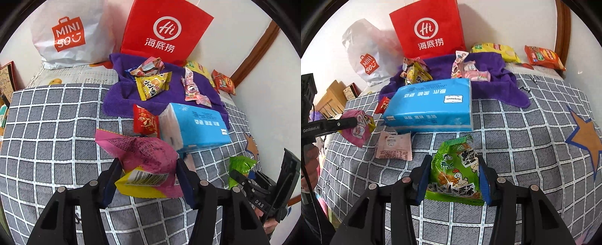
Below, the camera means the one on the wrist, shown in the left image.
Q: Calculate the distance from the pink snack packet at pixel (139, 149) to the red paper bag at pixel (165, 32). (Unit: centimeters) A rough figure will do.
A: About 34 cm.
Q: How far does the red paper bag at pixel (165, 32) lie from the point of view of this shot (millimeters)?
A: About 245 mm.
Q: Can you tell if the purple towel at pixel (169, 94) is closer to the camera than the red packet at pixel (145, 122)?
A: Nope.
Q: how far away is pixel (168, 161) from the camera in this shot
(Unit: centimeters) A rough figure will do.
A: About 10 cm.
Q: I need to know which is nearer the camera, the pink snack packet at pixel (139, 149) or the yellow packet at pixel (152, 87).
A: The pink snack packet.
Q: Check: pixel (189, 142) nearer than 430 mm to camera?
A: Yep.
